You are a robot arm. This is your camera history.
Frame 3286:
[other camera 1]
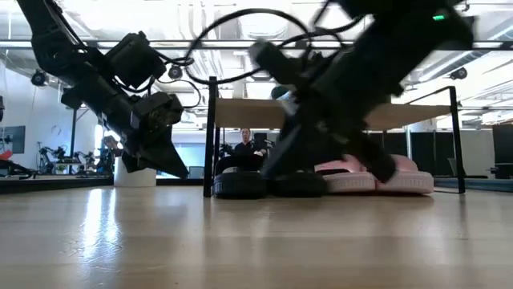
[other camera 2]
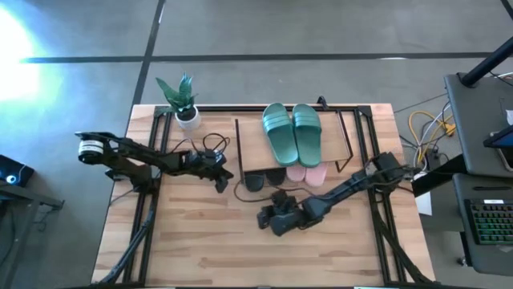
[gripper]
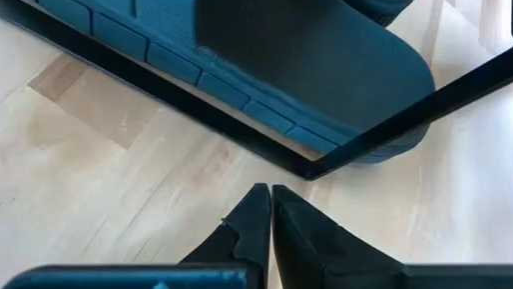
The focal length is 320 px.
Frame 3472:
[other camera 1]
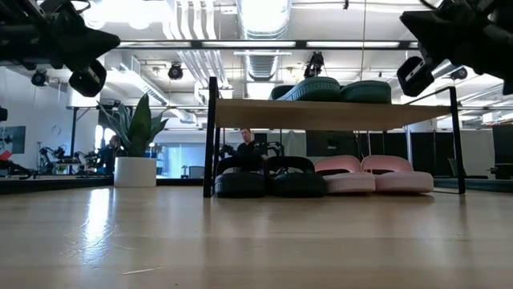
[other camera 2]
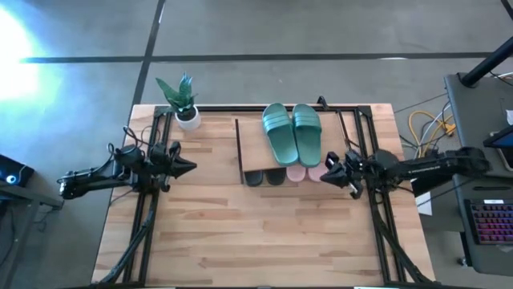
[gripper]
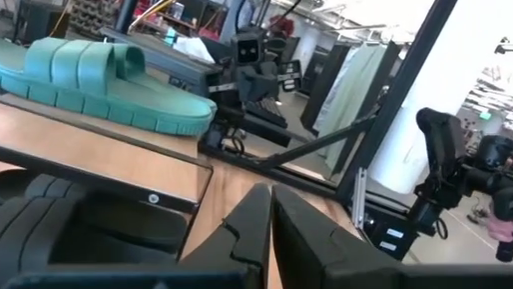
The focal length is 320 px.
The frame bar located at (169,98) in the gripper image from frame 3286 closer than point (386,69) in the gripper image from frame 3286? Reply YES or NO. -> YES
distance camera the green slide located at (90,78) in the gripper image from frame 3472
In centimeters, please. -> 30.4
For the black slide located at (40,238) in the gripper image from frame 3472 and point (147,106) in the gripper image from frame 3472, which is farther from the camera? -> point (147,106) in the gripper image from frame 3472
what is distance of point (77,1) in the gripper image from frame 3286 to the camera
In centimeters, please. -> 11.5
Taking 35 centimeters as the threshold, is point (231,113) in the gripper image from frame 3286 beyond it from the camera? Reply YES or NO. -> NO
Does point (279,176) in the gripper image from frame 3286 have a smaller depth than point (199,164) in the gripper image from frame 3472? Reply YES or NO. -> YES
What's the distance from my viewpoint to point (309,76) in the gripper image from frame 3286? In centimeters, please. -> 14.5
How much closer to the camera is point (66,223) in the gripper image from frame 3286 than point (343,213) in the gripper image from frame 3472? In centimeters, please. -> 60.6
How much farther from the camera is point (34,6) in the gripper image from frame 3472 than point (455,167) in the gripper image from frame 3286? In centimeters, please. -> 279.2
